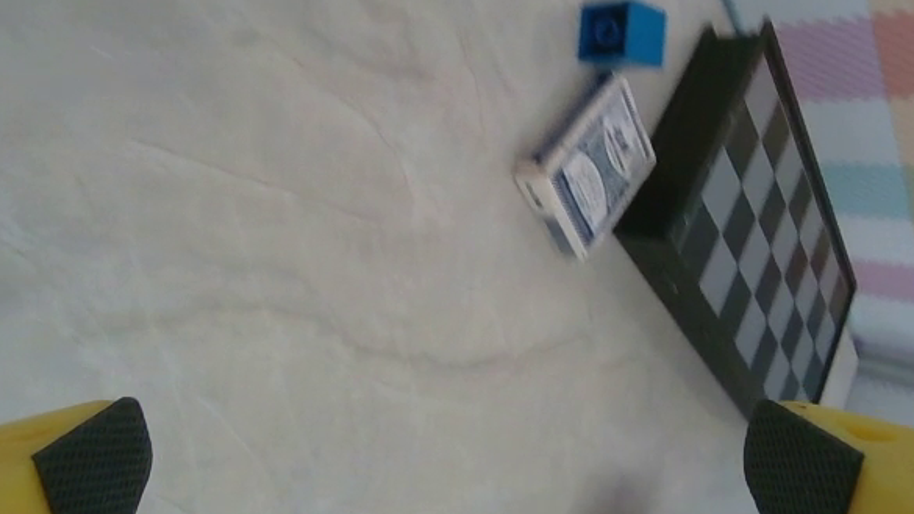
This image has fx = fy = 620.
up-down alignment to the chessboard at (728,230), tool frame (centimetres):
12 down
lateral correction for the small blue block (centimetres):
10 right
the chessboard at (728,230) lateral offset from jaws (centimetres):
19 right
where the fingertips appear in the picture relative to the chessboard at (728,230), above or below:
below
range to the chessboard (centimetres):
40
